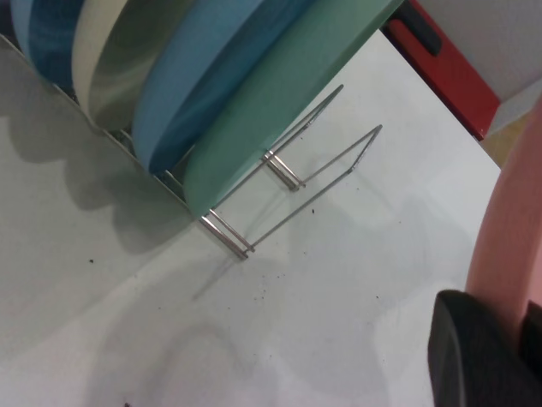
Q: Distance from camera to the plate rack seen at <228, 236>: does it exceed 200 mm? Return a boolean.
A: True
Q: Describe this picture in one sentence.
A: A wire rack holding several coloured plates stands on a pale surface, while a black gripper at the lower right holds a pinkish object.
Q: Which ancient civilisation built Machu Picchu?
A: The Inca built Machu Picchu in the fifteenth century.
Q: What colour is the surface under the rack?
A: White or pale grey
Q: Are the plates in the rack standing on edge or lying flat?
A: Standing on edge
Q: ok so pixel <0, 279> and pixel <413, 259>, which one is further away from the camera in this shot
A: Pixel <413, 259>
